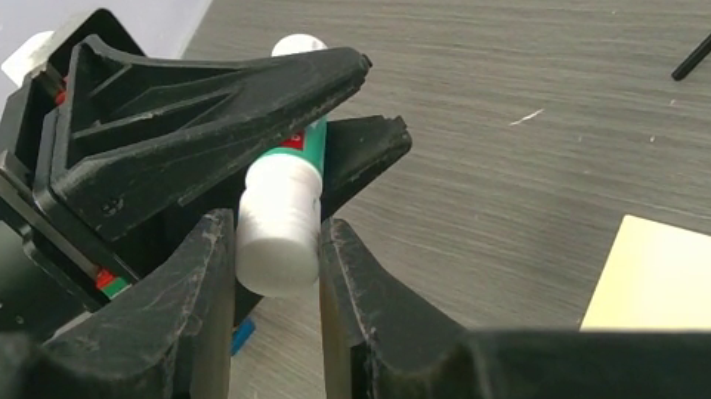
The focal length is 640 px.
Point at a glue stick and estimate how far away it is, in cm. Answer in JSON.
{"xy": [278, 207], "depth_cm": 14.4}
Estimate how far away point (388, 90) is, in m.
0.540
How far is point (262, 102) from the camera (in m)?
0.162
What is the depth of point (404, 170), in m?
0.495
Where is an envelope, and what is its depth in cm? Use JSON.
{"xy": [683, 281], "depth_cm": 35.0}
